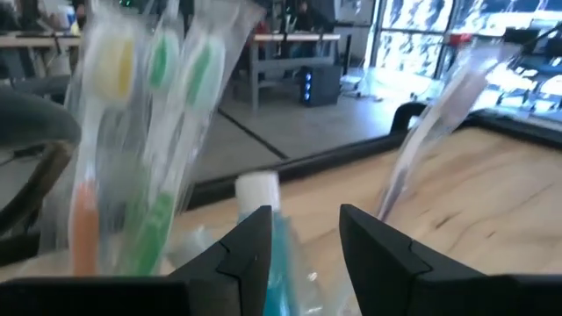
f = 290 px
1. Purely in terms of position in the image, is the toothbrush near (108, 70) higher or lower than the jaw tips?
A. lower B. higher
B.
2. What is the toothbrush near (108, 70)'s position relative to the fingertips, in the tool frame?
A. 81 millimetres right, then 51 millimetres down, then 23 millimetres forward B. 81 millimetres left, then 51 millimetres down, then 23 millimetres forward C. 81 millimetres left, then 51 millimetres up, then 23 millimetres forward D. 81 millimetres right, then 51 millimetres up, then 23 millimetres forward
C.
